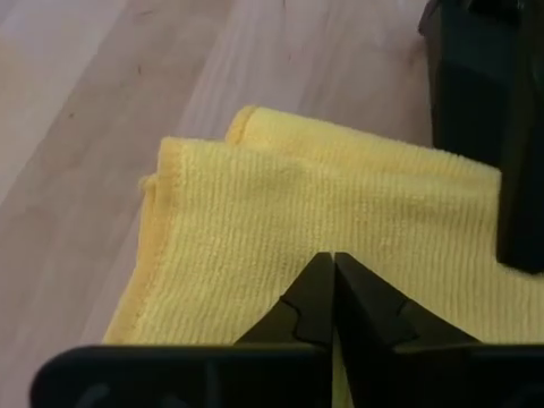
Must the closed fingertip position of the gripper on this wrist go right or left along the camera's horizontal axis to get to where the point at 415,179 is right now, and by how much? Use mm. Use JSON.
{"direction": "right", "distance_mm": 30}

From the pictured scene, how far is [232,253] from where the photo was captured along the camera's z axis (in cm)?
12.0

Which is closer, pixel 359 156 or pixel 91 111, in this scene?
pixel 359 156

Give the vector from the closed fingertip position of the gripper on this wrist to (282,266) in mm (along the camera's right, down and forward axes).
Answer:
(-15, 0, 10)

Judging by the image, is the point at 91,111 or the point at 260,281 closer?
the point at 260,281

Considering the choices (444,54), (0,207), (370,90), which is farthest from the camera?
(370,90)

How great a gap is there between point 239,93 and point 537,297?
136mm

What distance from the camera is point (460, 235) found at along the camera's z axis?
0.113m

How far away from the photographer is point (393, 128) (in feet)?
0.515

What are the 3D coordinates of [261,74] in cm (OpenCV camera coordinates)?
(-0.5, -5.9, 16.8)

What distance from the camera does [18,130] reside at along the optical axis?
0.504 feet

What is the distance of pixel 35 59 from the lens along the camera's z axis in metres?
0.169

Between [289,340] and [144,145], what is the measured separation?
0.383 ft

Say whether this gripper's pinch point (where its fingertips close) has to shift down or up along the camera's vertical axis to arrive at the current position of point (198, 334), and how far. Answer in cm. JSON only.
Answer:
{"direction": "down", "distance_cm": 1.9}

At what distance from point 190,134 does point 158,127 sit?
0.046ft

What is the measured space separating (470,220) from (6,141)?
0.575 ft

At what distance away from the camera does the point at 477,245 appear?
112 millimetres

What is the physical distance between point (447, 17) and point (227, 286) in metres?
0.110

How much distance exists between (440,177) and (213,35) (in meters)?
0.124

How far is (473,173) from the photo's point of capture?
0.389 feet

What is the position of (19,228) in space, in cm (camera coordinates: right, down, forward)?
(-9.0, 0.9, 13.7)

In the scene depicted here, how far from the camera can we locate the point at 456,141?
0.123 m

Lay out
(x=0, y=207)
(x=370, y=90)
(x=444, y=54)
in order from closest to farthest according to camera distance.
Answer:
(x=444, y=54) < (x=0, y=207) < (x=370, y=90)

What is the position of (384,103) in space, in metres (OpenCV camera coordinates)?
(0.051, -0.045, 0.162)

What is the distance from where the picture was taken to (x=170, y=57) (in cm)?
17.1

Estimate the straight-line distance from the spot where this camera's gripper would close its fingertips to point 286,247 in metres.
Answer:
0.019
